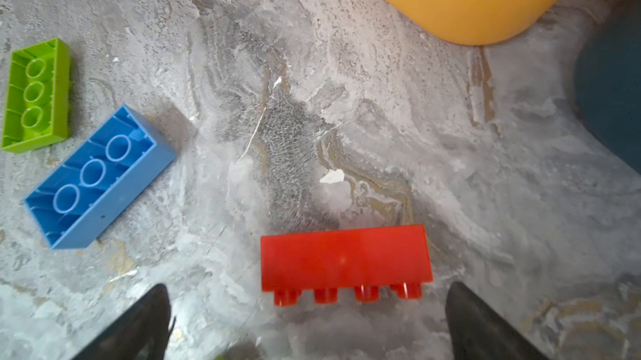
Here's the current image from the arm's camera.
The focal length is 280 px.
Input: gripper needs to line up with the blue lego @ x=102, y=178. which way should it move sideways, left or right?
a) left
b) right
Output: a)
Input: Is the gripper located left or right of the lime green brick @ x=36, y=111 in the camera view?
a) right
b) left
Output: a)
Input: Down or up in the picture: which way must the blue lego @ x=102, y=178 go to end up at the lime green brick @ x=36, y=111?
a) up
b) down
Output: a)
